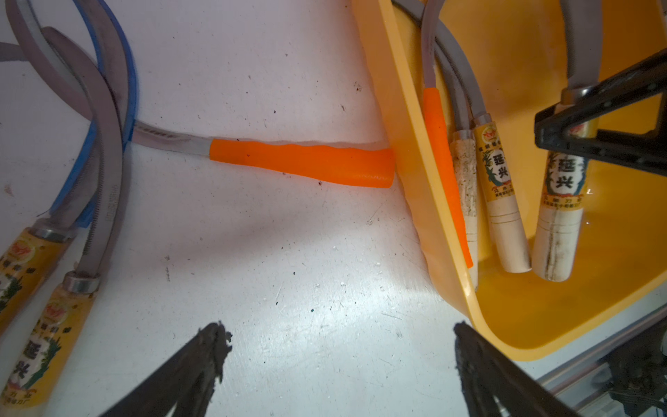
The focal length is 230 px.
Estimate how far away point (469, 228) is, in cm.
20.5
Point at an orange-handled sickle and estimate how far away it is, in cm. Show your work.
Pixel: (341, 165)
Edge pixels: (209, 158), (394, 168)
Apparent size = sqrt((394 - 209)^2 + (168 - 158)^2) = 185 px
True size ≈ 14.5 cm
Depth = focal length * true size / apparent size = 230 * 14.5 / 185 = 18.0 cm
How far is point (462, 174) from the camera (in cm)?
21.0
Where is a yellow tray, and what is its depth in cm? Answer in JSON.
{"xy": [531, 315], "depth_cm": 18.4}
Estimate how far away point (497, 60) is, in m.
0.233
